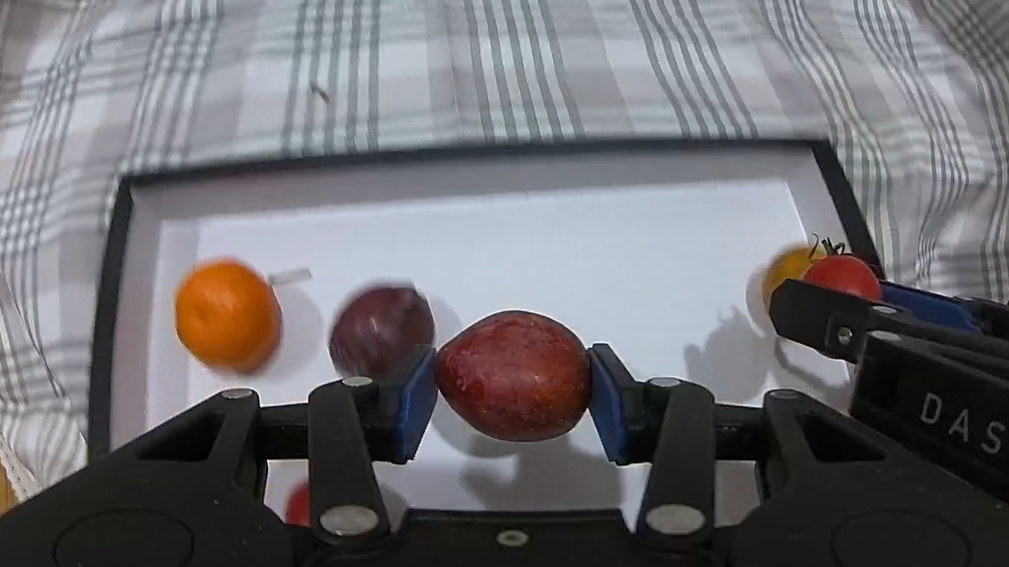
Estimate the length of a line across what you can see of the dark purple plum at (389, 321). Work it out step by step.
Real span: about 4.2 cm
Opposite edges: (332, 362), (423, 298)
Span in pixels = sqrt((423 - 332)^2 + (362 - 298)^2) = 111 px
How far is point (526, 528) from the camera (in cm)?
6.0
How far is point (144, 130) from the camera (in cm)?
24.7
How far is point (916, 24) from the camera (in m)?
0.347
